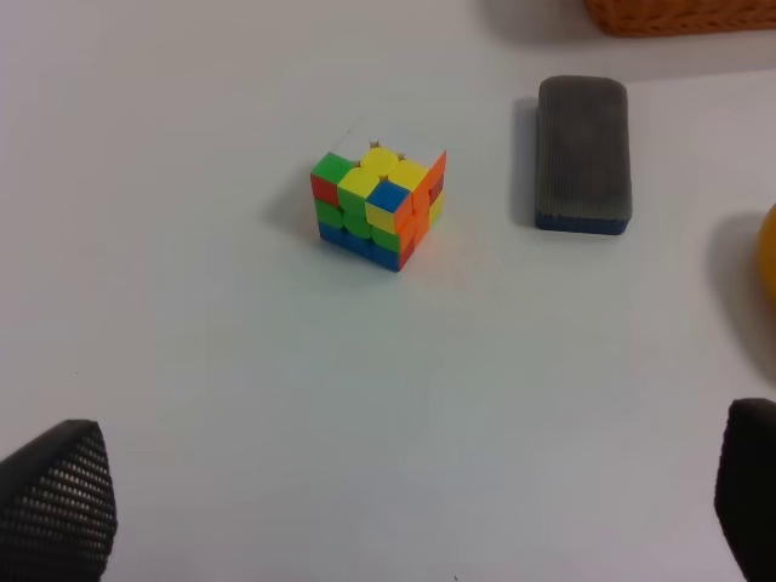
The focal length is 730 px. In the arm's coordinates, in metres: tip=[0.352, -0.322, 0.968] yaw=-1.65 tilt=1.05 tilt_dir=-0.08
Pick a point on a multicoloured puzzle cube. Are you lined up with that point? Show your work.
Multicoloured puzzle cube: at (378, 206)
Spot straight below the gripper: below the image
Gap right in the image ≈ -0.007 m
Gap up in the image ≈ 0.173 m
Image right, in the arm's axes = (cos(yaw), sin(yaw)) = (cos(-1.65), sin(-1.65)) = (-0.079, -0.997)
Image up, in the arm's axes = (-sin(yaw), cos(yaw)) = (0.997, -0.079)
Move = gap right · image right + gap up · image up = -0.007 · (-0.079, -0.997) + 0.173 · (0.997, -0.079) = (0.173, -0.007) m
Goal = tip + move = (0.352, -0.322) + (0.173, -0.007) = (0.525, -0.329) m
Length of the move = √(0.173² + (-0.007)²) = 0.173 m
Lined up (within 0.02 m)? 0.173 ≥ 0.02, so no
